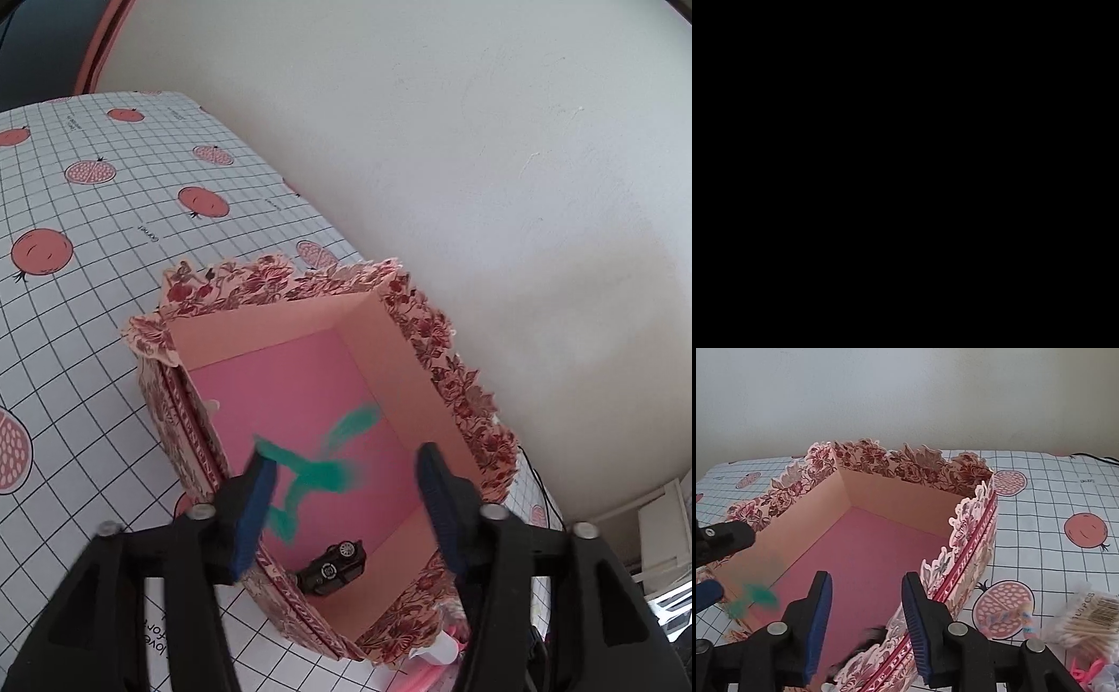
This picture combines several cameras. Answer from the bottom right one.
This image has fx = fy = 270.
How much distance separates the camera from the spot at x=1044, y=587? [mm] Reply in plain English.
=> Looking through the camera, the spot at x=1044, y=587 is about 256 mm away.
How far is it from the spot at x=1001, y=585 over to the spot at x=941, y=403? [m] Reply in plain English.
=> distance from the spot at x=1001, y=585 to the spot at x=941, y=403 is roughly 0.371 m
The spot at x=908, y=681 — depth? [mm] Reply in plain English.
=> Along the camera's viewing axis, the spot at x=908, y=681 is 189 mm out.
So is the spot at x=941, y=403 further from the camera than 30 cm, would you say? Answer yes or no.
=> yes
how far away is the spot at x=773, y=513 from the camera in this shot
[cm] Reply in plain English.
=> The distance between the lens and the spot at x=773, y=513 is 29.2 cm.
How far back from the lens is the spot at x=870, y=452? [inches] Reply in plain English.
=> From the viewpoint of this photo, the spot at x=870, y=452 is 12.2 in away.
